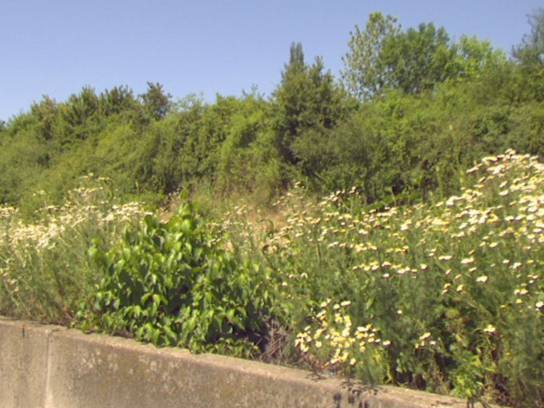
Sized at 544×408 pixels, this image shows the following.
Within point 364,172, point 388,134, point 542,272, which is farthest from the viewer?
point 388,134

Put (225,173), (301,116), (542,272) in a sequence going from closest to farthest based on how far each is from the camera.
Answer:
(542,272) → (301,116) → (225,173)

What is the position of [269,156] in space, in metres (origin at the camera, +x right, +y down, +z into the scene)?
(-0.15, -2.39, 34.90)

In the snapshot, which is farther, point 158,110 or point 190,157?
point 158,110

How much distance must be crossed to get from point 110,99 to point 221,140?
1255 centimetres

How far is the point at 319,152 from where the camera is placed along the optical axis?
27607 mm

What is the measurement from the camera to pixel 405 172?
2855cm

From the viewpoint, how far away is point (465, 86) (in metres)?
36.0

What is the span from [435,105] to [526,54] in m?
5.28

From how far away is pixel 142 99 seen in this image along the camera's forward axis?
40613 mm

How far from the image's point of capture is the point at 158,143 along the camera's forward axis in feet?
126

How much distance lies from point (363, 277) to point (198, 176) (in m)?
33.6

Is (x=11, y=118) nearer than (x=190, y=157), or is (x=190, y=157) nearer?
(x=190, y=157)

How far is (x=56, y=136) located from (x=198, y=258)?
46.0m

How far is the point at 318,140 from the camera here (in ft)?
91.7

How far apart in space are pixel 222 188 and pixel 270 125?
4179mm

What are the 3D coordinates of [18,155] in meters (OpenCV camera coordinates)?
(-18.20, -3.41, 46.90)

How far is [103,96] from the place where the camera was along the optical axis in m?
45.9

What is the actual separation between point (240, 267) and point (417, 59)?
4138 centimetres

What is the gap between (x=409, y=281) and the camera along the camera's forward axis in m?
3.64

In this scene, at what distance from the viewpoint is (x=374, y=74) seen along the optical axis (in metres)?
41.2

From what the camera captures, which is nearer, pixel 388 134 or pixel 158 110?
pixel 388 134

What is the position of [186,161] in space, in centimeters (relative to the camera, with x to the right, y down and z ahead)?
(-482, -231, 3726)
